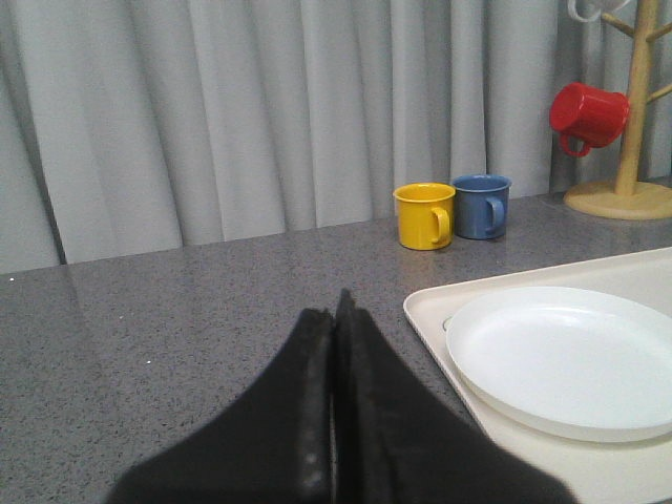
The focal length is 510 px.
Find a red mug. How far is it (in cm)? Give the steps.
Pixel: (589, 114)
Edge pixels: (577, 156), (595, 88)
Size in pixels = sqrt((595 - 577)**2 + (156 - 88)**2) = 70 px
Real size ~ 9.8 cm
Depth = focal length * real size / size in pixels = 510 * 9.8 / 70 = 71.4 cm
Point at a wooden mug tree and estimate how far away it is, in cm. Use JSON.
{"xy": [624, 198], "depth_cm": 73.7}
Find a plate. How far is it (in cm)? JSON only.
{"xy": [572, 362], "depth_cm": 41.2}
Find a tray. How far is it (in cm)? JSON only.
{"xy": [628, 473], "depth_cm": 30.9}
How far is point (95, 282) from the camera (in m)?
0.64
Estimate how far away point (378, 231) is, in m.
0.74
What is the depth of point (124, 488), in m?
0.05
